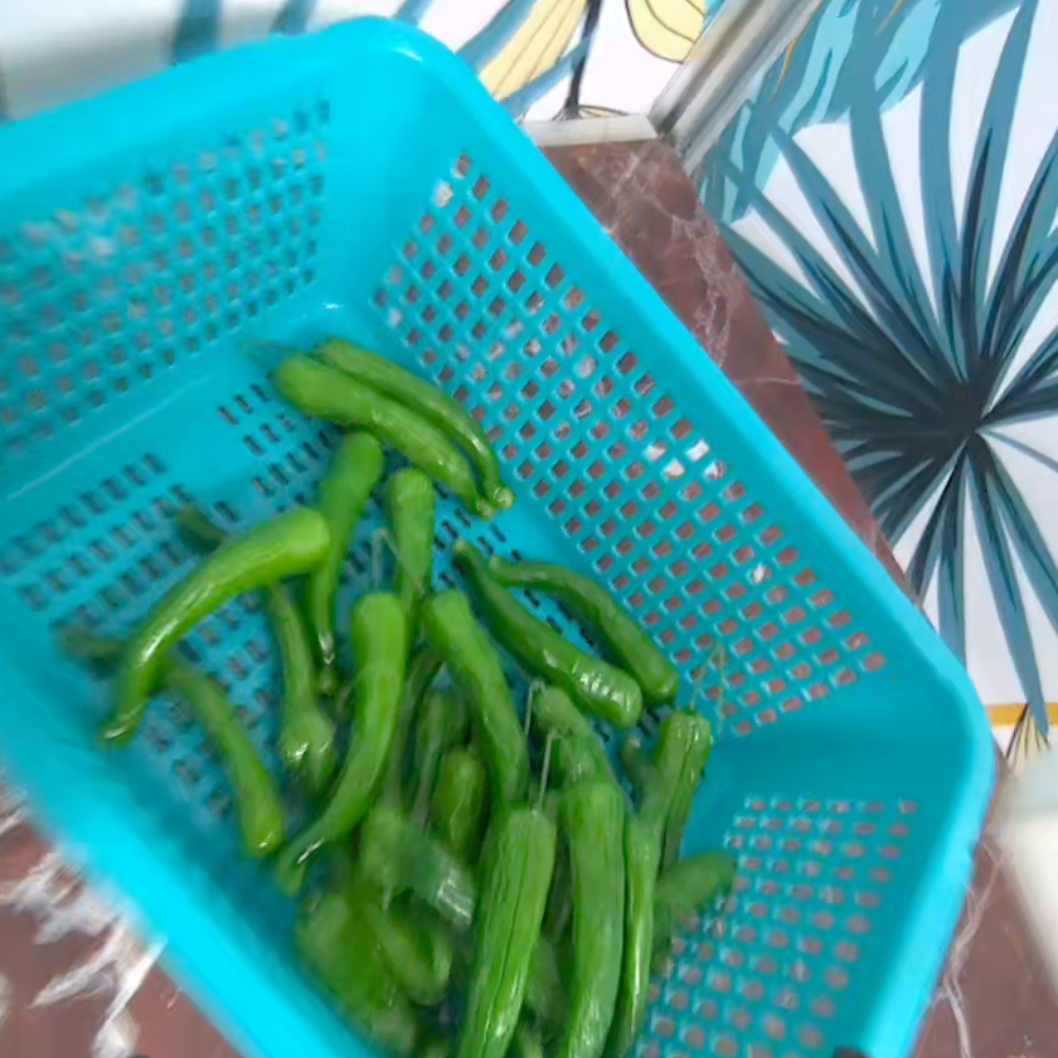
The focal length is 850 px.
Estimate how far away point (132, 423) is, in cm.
33.0
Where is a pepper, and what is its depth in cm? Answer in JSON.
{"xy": [284, 544], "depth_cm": 31.3}
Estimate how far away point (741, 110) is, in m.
0.58
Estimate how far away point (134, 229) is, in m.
0.27
